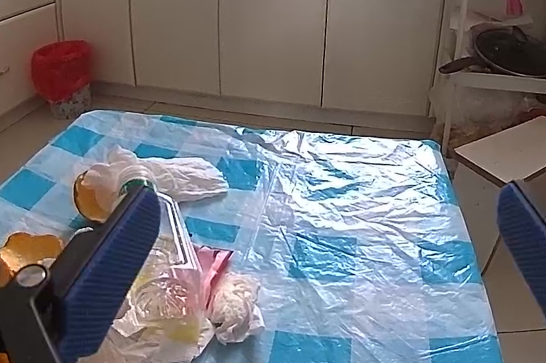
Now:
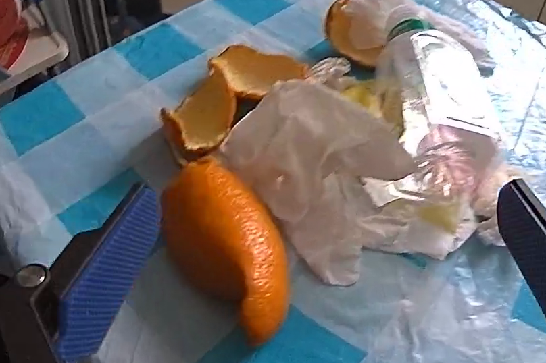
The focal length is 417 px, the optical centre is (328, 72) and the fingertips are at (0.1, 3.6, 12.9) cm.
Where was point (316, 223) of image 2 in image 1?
[92, 360]
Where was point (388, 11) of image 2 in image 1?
[117, 175]
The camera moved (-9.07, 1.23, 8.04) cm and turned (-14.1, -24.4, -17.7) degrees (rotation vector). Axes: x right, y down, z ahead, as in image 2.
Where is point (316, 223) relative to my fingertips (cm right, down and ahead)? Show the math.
Same point in image 1: (92, 360)
Lens distortion: too large to triangulate
Depth by eye ≈ 20.8 cm
Right of the camera ≈ -0.6 cm
Down from the camera ≈ 7.9 cm
Offset = (right, down, depth) - fingertips = (-0.6, 7.9, 20.8) - (0.1, 3.6, 12.9) = (-0.7, 4.3, 7.9) cm
Between the fingers? no
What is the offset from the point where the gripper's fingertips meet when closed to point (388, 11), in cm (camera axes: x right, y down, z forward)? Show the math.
Same point in image 1: (117, 175)
Lens distortion: too large to triangulate
Depth by eye ≈ 33.5 cm
Right of the camera = (x - centre x) · depth / focal length = (388 - 328) · 33.5 / 417 = 4.8 cm
Down from the camera = (y - centre y) · depth / focal length = (11 - 72) · 33.5 / 417 = -4.9 cm
Offset = (right, down, depth) - fingertips = (4.8, -4.9, 33.5) - (0.1, 3.6, 12.9) = (4.7, -8.5, 20.6) cm
Between the fingers? no
